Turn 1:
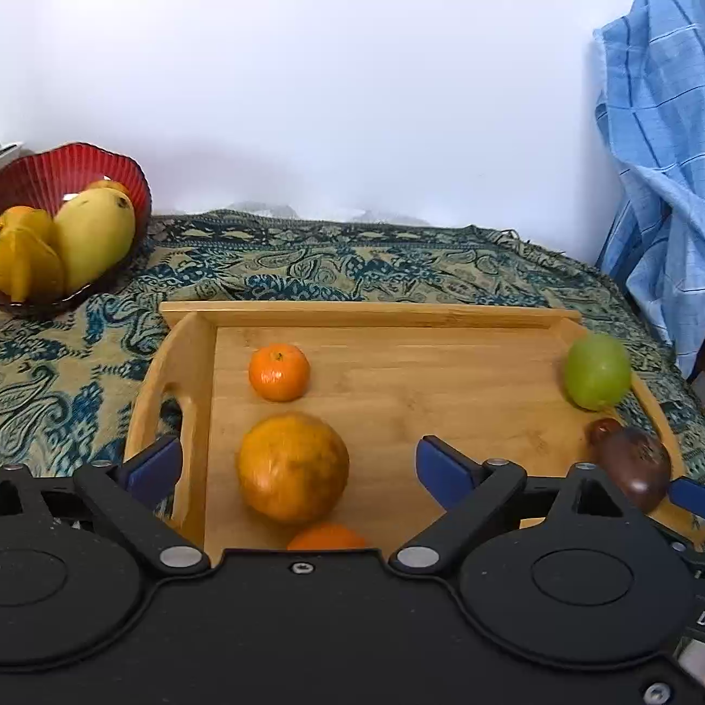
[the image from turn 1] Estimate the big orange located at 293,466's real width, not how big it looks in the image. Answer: About 2.0 in.
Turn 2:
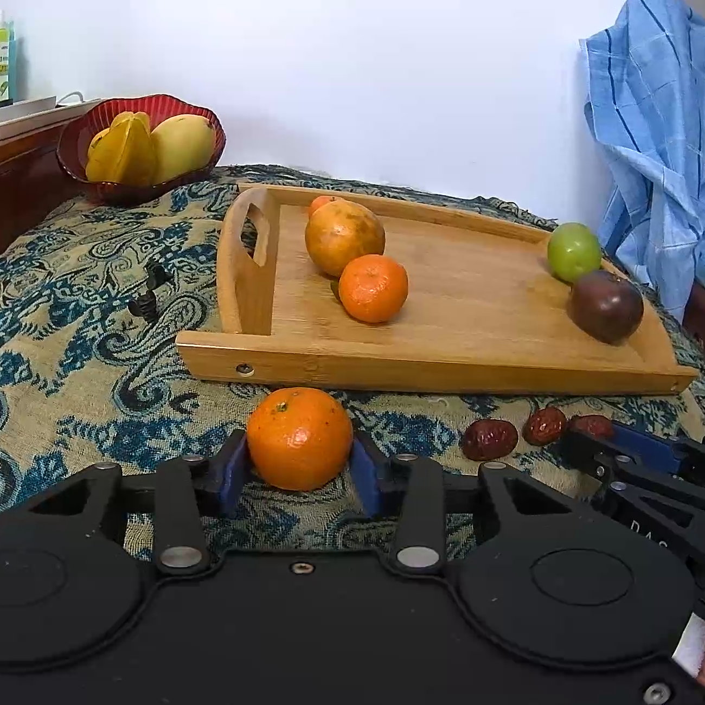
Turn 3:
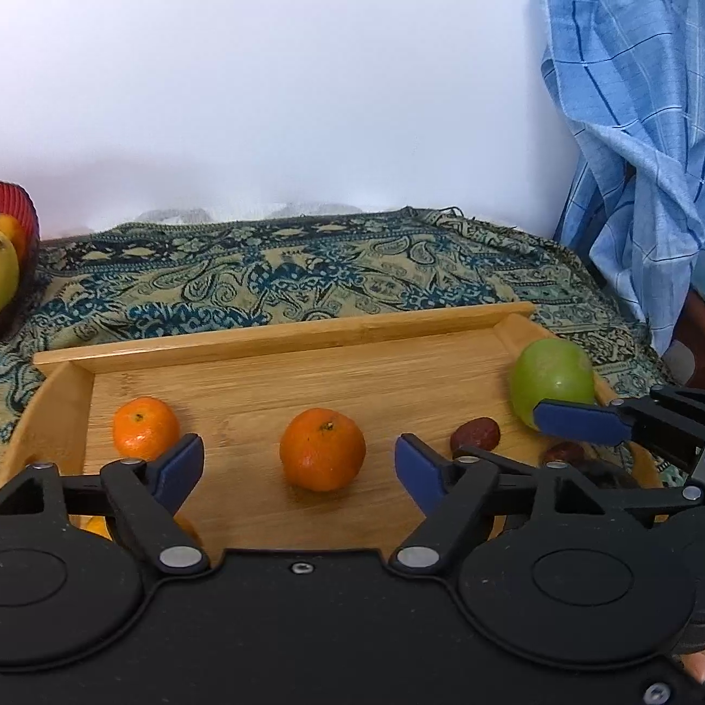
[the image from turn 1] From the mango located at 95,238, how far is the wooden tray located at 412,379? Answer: About 10.8 in.
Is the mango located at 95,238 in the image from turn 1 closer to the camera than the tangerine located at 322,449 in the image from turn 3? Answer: No.
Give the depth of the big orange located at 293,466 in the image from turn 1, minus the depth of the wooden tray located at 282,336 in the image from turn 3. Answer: -3.6 in.
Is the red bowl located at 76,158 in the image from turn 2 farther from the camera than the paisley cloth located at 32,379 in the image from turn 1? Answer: Yes.
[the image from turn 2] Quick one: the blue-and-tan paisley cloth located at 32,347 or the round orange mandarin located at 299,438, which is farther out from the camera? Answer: The blue-and-tan paisley cloth.
